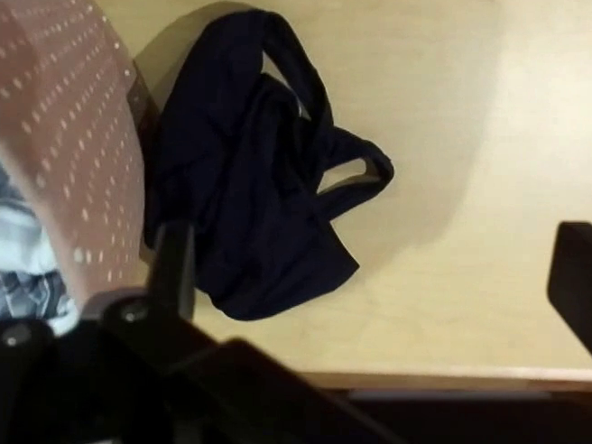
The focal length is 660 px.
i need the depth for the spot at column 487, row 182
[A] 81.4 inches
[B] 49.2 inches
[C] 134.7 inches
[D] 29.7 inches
[D]
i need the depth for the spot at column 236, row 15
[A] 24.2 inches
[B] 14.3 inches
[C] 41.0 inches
[A]
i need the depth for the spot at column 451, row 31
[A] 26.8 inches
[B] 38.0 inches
[A]
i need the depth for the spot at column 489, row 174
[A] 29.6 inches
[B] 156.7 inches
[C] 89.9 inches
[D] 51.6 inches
[A]
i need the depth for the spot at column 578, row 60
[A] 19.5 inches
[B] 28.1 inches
[B]
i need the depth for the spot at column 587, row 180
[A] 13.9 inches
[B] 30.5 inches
[B]
